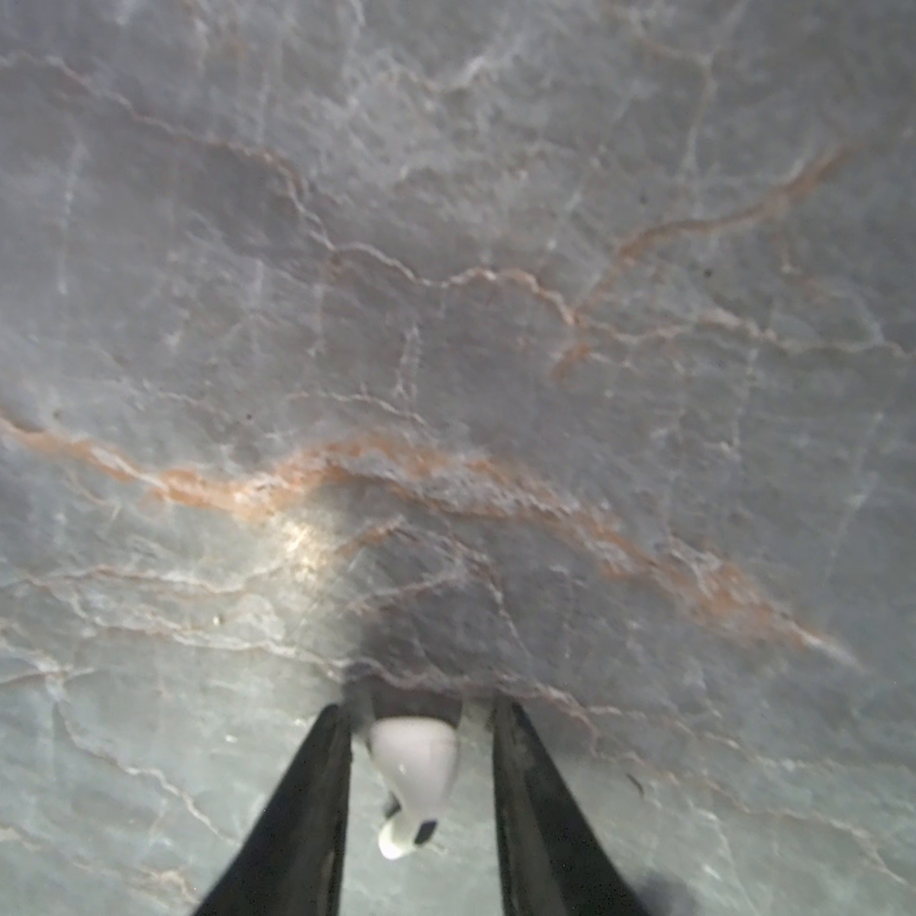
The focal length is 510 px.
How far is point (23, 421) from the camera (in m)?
0.089
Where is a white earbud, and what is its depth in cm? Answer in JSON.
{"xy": [414, 746], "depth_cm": 9.4}
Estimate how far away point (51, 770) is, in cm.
11.0
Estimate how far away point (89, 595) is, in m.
0.098
